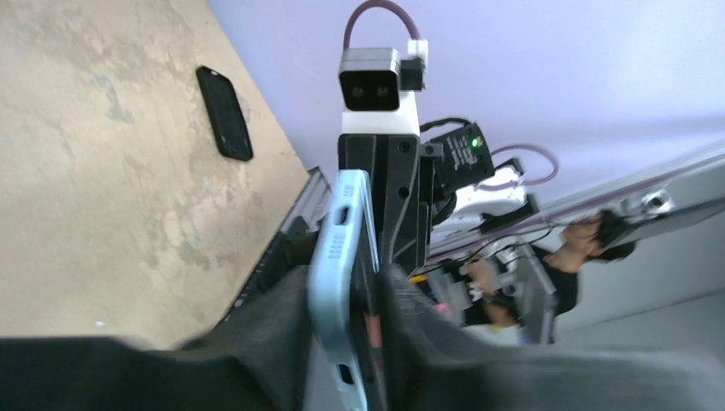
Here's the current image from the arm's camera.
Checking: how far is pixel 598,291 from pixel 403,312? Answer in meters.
3.440 m
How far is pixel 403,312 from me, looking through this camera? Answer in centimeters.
9.2 cm
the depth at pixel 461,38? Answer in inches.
26.0 in
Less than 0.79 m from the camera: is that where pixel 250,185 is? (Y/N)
Y
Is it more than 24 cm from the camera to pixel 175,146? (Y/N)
Y
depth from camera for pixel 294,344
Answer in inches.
3.5 in
